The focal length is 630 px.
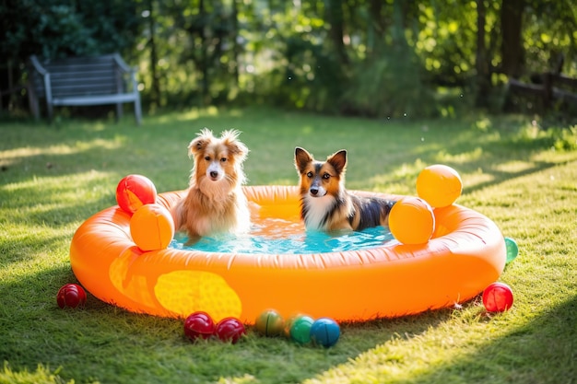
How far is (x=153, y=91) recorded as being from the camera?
16891 millimetres

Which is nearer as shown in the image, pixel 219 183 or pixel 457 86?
pixel 219 183

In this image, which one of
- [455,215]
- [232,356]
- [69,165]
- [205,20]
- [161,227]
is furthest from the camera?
[205,20]

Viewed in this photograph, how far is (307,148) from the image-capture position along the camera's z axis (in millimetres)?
11117

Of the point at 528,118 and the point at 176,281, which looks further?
the point at 528,118

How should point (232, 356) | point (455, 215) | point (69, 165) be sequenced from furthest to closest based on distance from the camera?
point (69, 165)
point (455, 215)
point (232, 356)

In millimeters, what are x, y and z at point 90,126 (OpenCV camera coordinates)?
(-4163, -1378, 13273)

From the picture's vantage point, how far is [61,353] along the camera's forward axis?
3.82 metres

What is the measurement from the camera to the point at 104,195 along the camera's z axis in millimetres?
7680

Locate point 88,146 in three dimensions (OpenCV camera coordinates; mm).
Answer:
(-3488, -786, 10969)

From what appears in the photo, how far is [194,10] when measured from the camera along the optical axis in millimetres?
16875

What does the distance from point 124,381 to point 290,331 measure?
1033 mm

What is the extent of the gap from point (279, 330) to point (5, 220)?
12.9ft

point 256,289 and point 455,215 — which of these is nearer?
point 256,289

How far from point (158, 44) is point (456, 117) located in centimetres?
798

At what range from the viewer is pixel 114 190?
7.95 metres

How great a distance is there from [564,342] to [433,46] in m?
13.1

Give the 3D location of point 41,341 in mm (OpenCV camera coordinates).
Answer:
(-1560, 941, 3975)

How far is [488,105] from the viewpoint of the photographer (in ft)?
47.4

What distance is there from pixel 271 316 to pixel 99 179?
5.32 meters

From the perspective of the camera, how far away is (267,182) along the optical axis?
8.64m

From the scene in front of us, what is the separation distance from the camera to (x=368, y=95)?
14.2 metres

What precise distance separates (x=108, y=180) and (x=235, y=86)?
9162 millimetres
